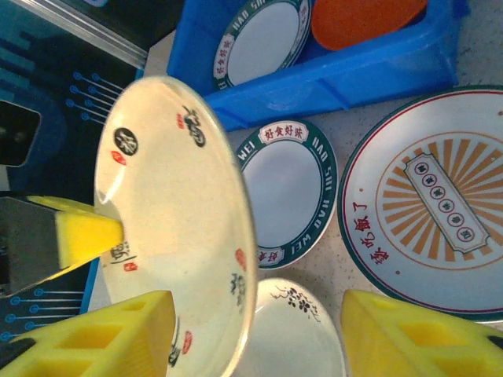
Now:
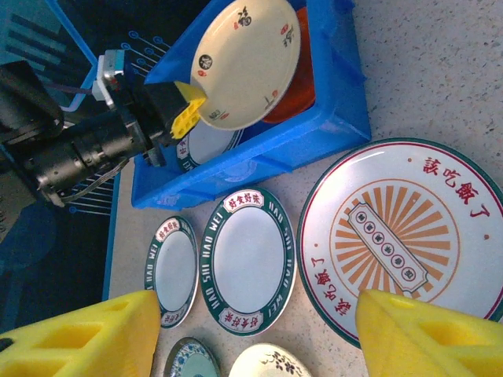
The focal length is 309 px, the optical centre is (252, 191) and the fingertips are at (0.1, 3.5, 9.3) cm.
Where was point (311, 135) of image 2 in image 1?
[396, 62]
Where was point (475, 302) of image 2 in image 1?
out of view
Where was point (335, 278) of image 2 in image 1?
[376, 226]
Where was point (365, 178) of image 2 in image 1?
[437, 127]
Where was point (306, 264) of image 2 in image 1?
[346, 207]
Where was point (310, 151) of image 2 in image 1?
[380, 86]
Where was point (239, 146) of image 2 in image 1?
[297, 65]
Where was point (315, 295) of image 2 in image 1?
[351, 240]
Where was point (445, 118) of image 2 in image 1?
out of view
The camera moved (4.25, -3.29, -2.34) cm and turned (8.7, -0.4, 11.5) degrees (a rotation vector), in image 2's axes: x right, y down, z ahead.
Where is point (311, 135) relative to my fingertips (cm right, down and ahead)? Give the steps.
Match in image 1: (396, 62)
Lens distortion: small
Without the rotation = (396, 62) rotated by (-8.7, 0.4, -11.5) degrees = (368, 89)
Parallax in x = 368 - 311 = 57 px
Pixels from centre = 368 - 252 = 116 px
Depth = (focal length * move right - pixels from centre * move ahead) / parallax = (309 * 4.25 - 116 * (-2.34)) / 57 = (1313.25 - (-271.44)) / 57 = 1584.69 / 57 = 27.8 cm
Right of the camera = (x - centre x) * depth / focal length = (311 - 252) * 27.8 / 309 = 5.3 cm
Down from the camera = (y - centre y) * depth / focal length = (135 - 191) * 27.8 / 309 = -5.0 cm
Offset = (right, down, depth) - fingertips = (5.3, -5.0, 27.8) - (0.1, 3.5, 9.3) = (5.2, -8.5, 18.5) cm
Between the fingers? no
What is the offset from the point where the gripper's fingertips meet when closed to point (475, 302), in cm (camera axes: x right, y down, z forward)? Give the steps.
Match in image 1: out of view, so can't triangulate
Estimated depth ~ 20.6 cm
Right of the camera ~ 15.1 cm
Down from the camera ~ 7.5 cm
Offset = (right, down, depth) - fingertips = (15.1, 7.5, 20.6) - (0.1, 3.5, 9.3) = (15.0, 4.0, 11.3) cm
Between the fingers? no
